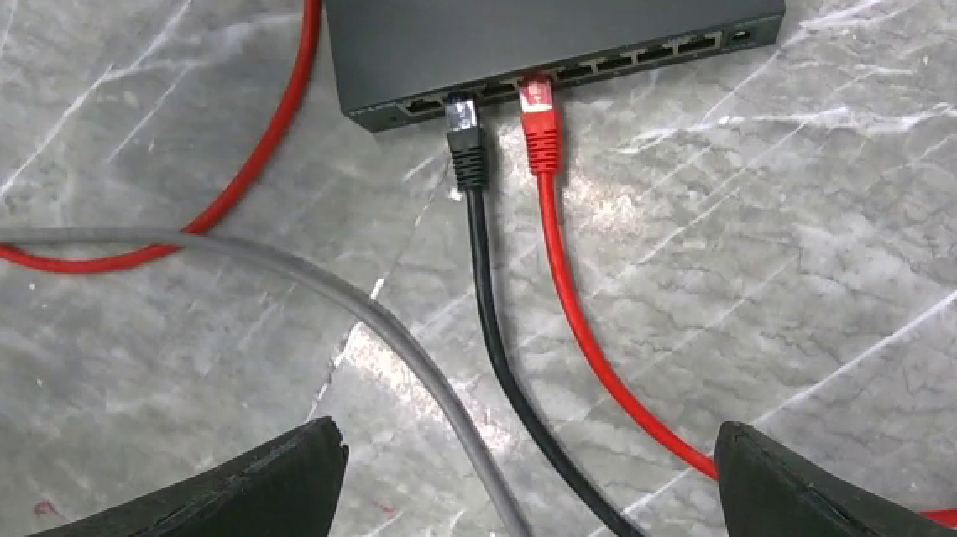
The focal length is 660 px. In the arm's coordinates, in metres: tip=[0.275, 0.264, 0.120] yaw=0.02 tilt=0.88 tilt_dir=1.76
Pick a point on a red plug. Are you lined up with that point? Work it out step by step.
Red plug: pixel (539, 111)
Going straight down, the gripper lands at: (598, 401)
Offset right in the image ~ -0.018 m
Offset up in the image ~ 0.105 m
Image right, in the arm's axes = (cos(yaw), sin(yaw)) = (cos(0.02), sin(0.02)) = (1.000, 0.020)
Image up, in the arm's axes = (-sin(yaw), cos(yaw)) = (-0.020, 1.000)
Move = offset right * image right + offset up * image up = -0.018 * (1.000, 0.020) + 0.105 * (-0.020, 1.000) = (-0.020, 0.105) m
Target = tip + move = (0.275, 0.264) + (-0.020, 0.105) = (0.255, 0.369) m
Length of the move = sqrt((-0.020)**2 + 0.105**2) = 0.107 m
Lined up (within 0.02 m)? 0.107 >= 0.02, so no
